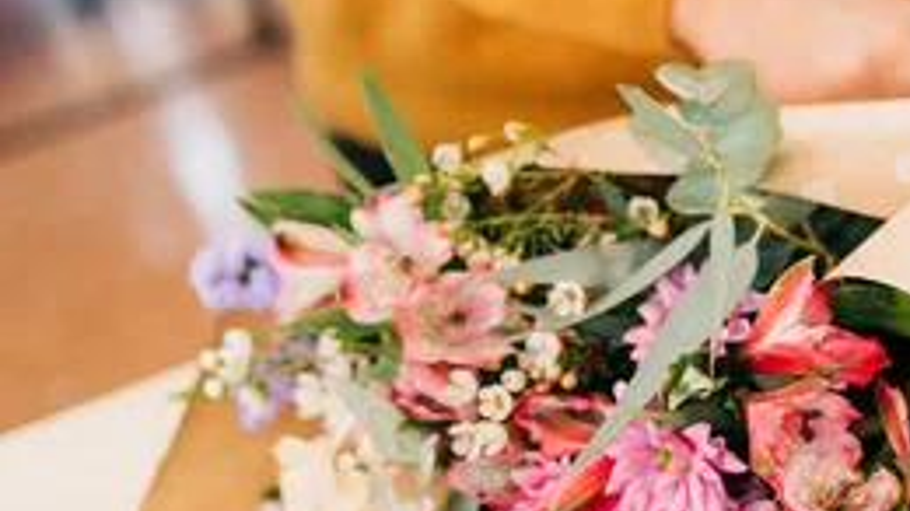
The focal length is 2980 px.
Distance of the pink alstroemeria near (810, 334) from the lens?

About 1057 mm.

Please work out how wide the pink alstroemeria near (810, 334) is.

About 47 mm.

